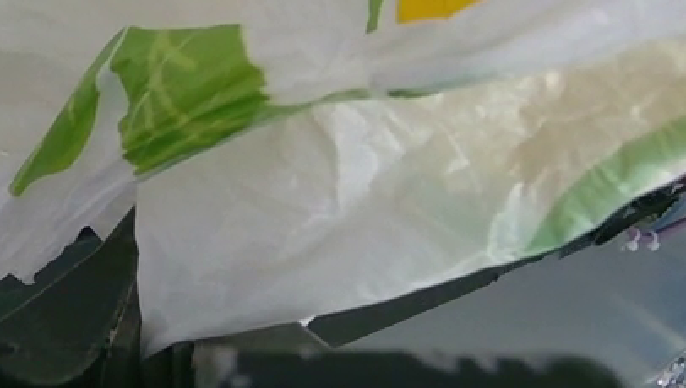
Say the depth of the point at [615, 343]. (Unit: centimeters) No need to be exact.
78

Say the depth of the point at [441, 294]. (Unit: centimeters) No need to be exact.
49

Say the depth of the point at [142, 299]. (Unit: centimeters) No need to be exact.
9

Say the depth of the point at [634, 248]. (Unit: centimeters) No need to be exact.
66

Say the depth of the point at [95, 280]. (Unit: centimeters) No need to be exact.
9

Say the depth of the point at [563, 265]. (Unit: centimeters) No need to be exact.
58

